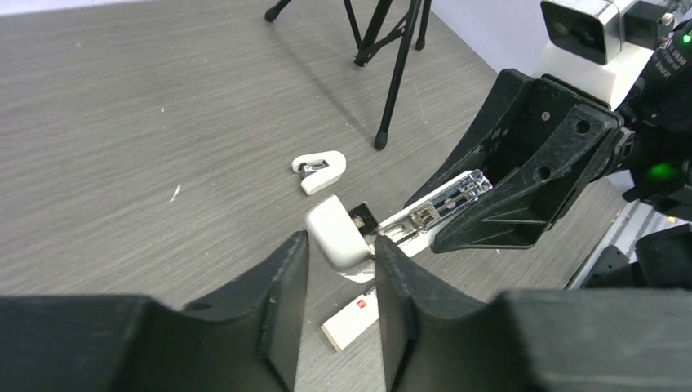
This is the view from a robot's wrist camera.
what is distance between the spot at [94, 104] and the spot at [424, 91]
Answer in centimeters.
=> 49.5 cm
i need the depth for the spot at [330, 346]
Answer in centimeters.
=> 35.6 cm
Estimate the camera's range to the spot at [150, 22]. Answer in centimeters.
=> 51.0 cm
